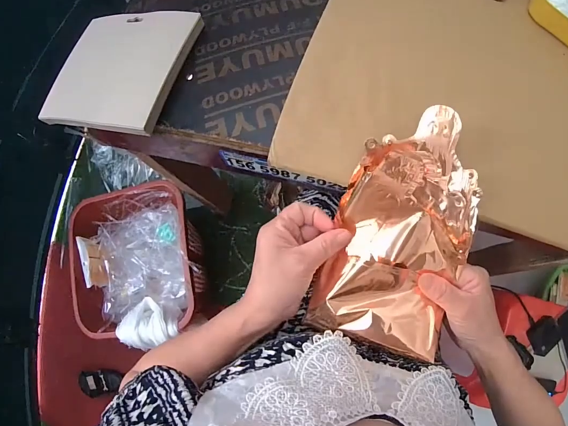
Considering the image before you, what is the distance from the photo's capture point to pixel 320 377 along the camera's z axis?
0.242 meters

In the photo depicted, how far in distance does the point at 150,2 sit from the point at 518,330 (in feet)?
3.090

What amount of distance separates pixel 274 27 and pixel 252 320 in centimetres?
33.6

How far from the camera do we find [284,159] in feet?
1.070

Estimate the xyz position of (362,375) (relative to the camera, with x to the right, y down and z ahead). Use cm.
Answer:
(6.2, 13.7, 24.8)

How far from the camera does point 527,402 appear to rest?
247mm

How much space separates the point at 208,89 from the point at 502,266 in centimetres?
70.1

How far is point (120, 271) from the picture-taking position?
771mm

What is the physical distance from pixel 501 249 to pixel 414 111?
1.540ft

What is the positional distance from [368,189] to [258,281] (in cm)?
13.3

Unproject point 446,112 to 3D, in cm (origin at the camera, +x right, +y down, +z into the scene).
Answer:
(15.1, -9.8, 27.7)

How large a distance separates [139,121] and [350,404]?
0.335 m

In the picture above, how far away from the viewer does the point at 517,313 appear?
1.919 ft

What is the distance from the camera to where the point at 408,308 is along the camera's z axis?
30.0 cm

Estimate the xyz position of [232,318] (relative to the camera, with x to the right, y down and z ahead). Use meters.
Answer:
(-0.052, 0.100, 0.305)

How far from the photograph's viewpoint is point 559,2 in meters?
0.279

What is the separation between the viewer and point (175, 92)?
0.356m

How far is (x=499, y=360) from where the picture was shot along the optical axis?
0.864ft
